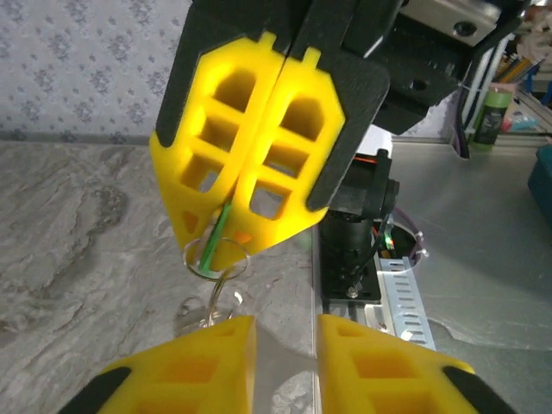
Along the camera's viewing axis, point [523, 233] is 19 in out.
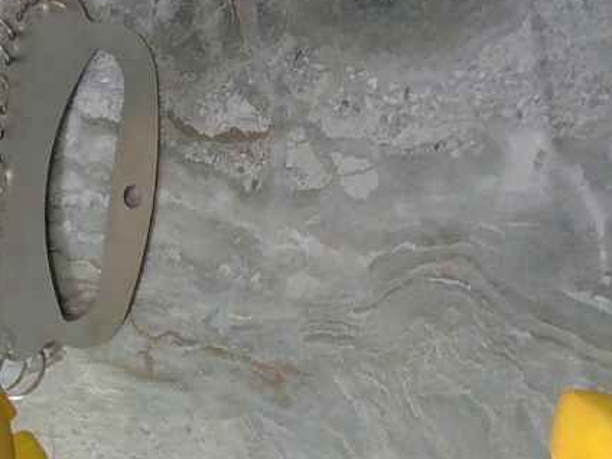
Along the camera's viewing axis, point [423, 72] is 6 in out.
